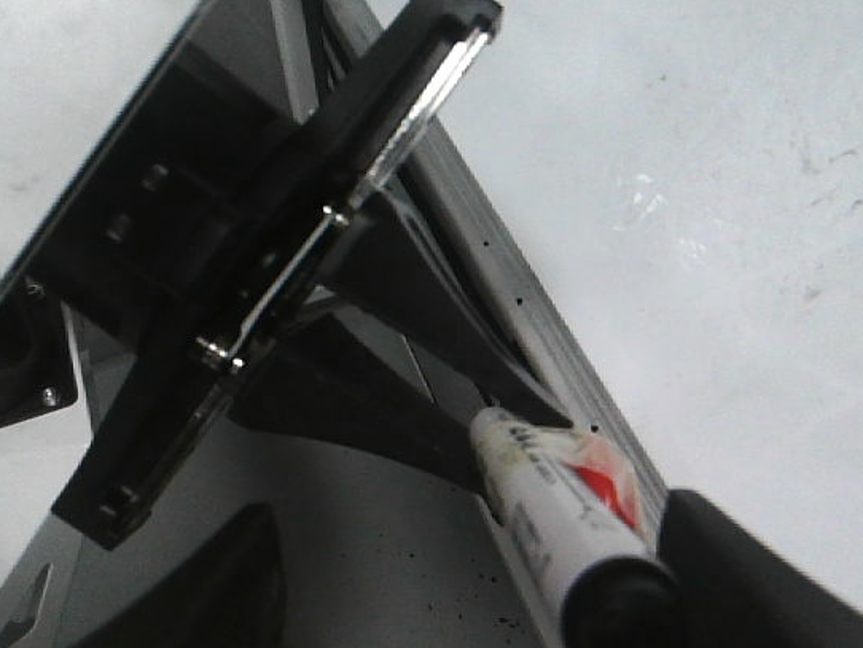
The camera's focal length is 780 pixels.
the marker at column 605, row 588 separation from fingertips: 1.2 inches
